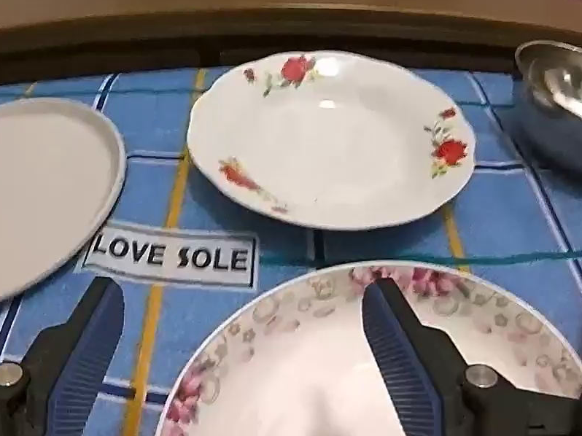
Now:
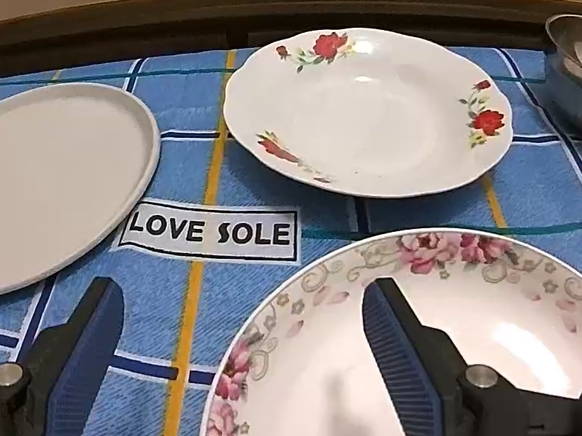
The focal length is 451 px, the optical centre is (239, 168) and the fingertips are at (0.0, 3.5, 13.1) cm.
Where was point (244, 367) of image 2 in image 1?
[196, 392]
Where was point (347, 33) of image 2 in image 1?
[316, 56]
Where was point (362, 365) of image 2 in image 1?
[311, 393]
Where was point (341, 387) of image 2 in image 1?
[291, 414]
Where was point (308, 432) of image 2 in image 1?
out of view
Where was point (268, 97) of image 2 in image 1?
[232, 122]
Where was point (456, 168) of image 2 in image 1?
[417, 198]
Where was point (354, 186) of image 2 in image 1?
[313, 215]
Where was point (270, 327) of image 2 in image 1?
[221, 354]
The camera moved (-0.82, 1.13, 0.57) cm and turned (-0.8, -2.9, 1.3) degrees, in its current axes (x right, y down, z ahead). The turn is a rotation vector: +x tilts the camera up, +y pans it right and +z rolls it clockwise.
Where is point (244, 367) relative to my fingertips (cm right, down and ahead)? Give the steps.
In image 1: (196, 392)
Lens distortion: too large to triangulate
Depth by eye ≈ 14.7 cm
Right of the camera ≈ 0.2 cm
Down from the camera ≈ 7.0 cm
From the fingertips = (right, down, depth) - fingertips = (0.2, 7.0, 14.7) - (0.0, 3.5, 13.1) = (0.2, 3.5, 1.6) cm
Would the fingertips close on that exact spot? no
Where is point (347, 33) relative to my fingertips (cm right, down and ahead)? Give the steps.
In image 1: (316, 56)
Lens distortion: too large to triangulate
Depth by eye ≈ 32.3 cm
Right of the camera ≈ 8.1 cm
Down from the camera ≈ -10.2 cm
From the fingertips = (right, down, depth) - fingertips = (8.1, -10.2, 32.3) - (0.0, 3.5, 13.1) = (8.1, -13.7, 19.2) cm
Would the fingertips close on that exact spot? no
